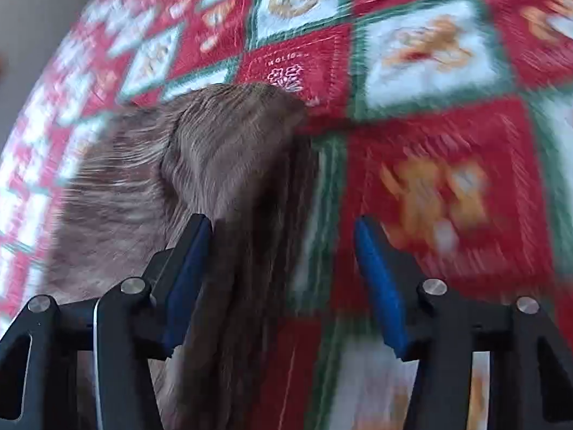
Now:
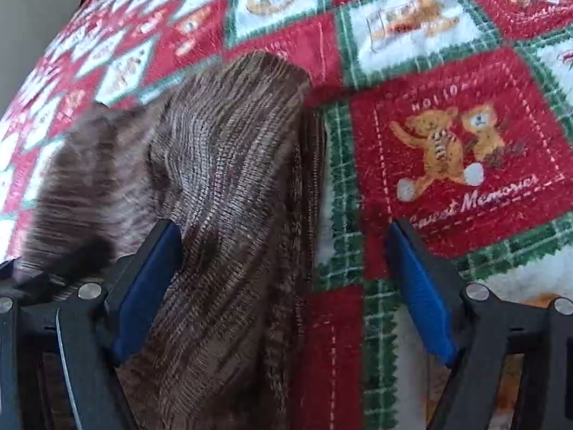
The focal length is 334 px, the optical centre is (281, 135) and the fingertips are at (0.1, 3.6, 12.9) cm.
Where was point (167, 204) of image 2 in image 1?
[175, 215]
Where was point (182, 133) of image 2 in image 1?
[186, 155]
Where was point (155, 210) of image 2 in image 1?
[164, 218]
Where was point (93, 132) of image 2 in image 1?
[120, 131]
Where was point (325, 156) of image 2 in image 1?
[314, 190]
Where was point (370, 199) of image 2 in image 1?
[347, 239]
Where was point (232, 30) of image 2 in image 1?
[253, 30]
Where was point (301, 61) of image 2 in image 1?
[311, 81]
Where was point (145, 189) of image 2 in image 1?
[157, 198]
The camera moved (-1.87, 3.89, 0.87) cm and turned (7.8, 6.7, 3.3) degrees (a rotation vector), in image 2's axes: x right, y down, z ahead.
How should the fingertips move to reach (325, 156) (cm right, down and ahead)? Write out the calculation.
Match in image 1: (314, 190)
Lens distortion: small
Without the rotation = (314, 190) rotated by (-7.8, -6.7, -3.3) degrees = (280, 237)
Disparity in y = 237 - 156 = 81 px
Pixels from centre = 237 - 135 = 102 px
Depth = (focal length × move down - pixels from centre × move ahead) / disparity = (334 × 3.89 - 102 × 0.87) / 81 = (1299.26 - 88.74) / 81 = 1210.52 / 81 = 14.9 cm
Right of the camera = (x - centre x) × depth / focal length = (325 - 281) × 14.9 / 334 = 2.0 cm
Down from the camera = (y - centre y) × depth / focal length = (156 - 135) × 14.9 / 334 = 0.9 cm
From the fingertips = (right, down, depth) - fingertips = (2.0, 0.9, 14.9) - (0.1, 3.6, 12.9) = (1.9, -2.7, 2.0) cm
Is that point where the fingertips would close? no
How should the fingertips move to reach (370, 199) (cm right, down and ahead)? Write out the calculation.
Match in image 1: (347, 239)
Lens distortion: small
Without the rotation = (347, 239) rotated by (-7.8, -6.7, -3.3) degrees = (317, 286)
Disparity in y = 286 - 199 = 87 px
Pixels from centre = 286 - 135 = 151 px
Depth = (focal length × move down - pixels from centre × move ahead) / disparity = (334 × 3.89 - 151 × 0.87) / 87 = (1299.26 - 131.37) / 87 = 1167.89 / 87 = 13.4 cm
Right of the camera = (x - centre x) × depth / focal length = (370 - 281) × 13.4 / 334 = 3.6 cm
Down from the camera = (y - centre y) × depth / focal length = (199 - 135) × 13.4 / 334 = 2.6 cm
From the fingertips = (right, down, depth) - fingertips = (3.6, 2.6, 13.4) - (0.1, 3.6, 12.9) = (3.5, -1.0, 0.5) cm
Is that point where the fingertips would close? maybe
